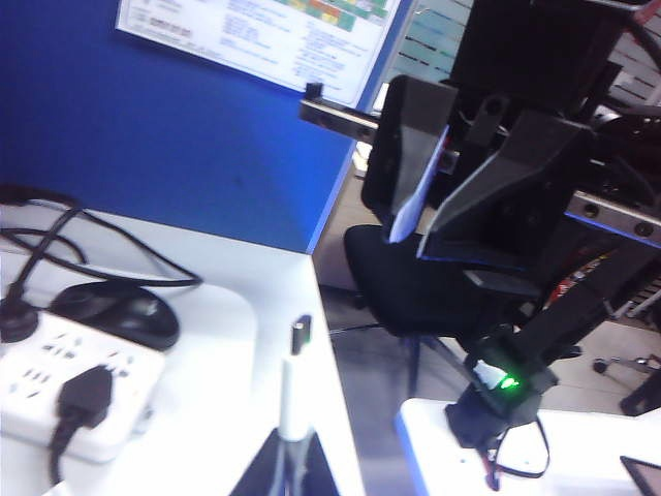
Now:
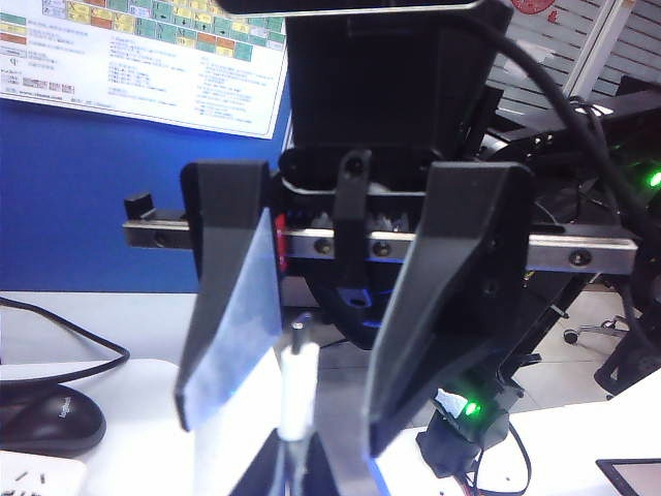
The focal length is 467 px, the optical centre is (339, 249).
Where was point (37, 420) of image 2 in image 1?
[123, 314]
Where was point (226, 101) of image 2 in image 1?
[321, 66]
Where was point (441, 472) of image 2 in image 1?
[465, 442]
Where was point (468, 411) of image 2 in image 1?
[504, 385]
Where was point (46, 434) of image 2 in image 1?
[131, 327]
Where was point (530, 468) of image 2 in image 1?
[549, 456]
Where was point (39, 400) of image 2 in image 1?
[126, 299]
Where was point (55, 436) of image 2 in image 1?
[138, 330]
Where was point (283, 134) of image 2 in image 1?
[367, 105]
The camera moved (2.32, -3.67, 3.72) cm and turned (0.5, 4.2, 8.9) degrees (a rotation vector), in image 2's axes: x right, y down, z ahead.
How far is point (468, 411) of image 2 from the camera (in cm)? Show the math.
Same point in image 1: (504, 385)
Lens distortion: small
Without the rotation = (504, 385) rotated by (-0.5, -4.2, -8.9) degrees = (486, 362)
Disparity in y = 362 − 411 = -49 px
Pixels from centre = 362 − 249 = 113 px
Depth = (focal length × move down − pixels from centre × move ahead) / disparity = (467 × (-3.67) − 113 × 3.72) / (-49) = (-1713.89 − 420.36) / (-49) = -2134.25 / (-49) = 43.6 cm
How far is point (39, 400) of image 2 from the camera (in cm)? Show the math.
Same point in image 1: (126, 299)
Lens distortion: small
Without the rotation = (126, 299) rotated by (-0.5, -4.2, -8.9) degrees = (94, 341)
Disparity in y = 341 − 400 = -59 px
Pixels from centre = 341 − 249 = 92 px
Depth = (focal length × move down − pixels from centre × move ahead) / disparity = (467 × (-3.67) − 92 × 3.72) / (-59) = (-1713.89 − 342.24) / (-59) = -2056.13 / (-59) = 34.8 cm
